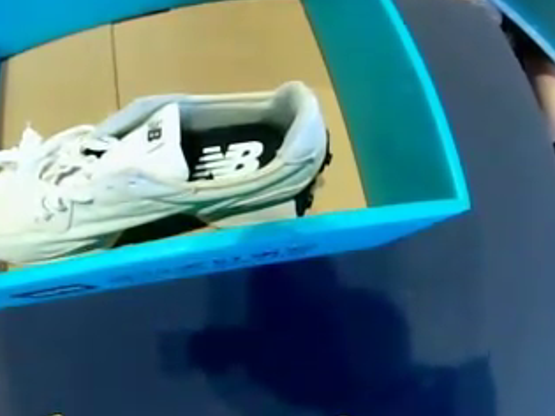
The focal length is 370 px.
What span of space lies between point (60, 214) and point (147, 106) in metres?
0.092

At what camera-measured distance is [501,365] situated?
320 mm

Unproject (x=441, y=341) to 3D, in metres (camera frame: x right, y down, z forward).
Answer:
(0.163, 0.116, 0.317)

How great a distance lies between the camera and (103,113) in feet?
1.069

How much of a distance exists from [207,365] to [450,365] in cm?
23.5

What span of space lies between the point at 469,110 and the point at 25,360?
0.539m

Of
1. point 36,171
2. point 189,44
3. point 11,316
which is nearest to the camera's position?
point 36,171

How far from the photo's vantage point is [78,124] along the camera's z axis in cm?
32.0

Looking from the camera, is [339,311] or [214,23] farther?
[214,23]

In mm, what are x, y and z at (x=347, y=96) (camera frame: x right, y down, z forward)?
(68, -106, 335)

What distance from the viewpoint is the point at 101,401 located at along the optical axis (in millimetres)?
264

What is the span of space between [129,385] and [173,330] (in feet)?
0.209

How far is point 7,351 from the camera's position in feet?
0.855

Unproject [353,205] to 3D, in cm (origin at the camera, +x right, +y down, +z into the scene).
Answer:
(6.9, -0.4, 33.4)

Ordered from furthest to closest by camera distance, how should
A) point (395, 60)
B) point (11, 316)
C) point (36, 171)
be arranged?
point (11, 316), point (395, 60), point (36, 171)

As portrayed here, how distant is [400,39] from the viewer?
0.226 m

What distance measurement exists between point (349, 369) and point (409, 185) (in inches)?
6.44

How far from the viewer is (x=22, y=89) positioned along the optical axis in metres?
0.323

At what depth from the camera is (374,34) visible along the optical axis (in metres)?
0.259

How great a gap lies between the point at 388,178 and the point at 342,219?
0.400ft

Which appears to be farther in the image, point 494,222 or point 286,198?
point 494,222

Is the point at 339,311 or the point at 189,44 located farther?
the point at 189,44

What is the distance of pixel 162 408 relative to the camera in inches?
10.64
